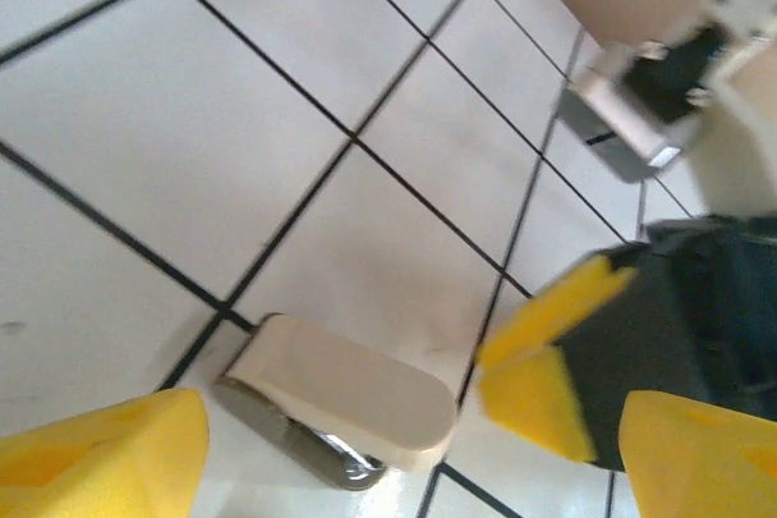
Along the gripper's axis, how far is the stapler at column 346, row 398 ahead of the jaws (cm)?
Around 3.2 cm
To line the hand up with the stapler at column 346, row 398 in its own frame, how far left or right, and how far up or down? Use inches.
Left by 0.7 in and down by 1.1 in
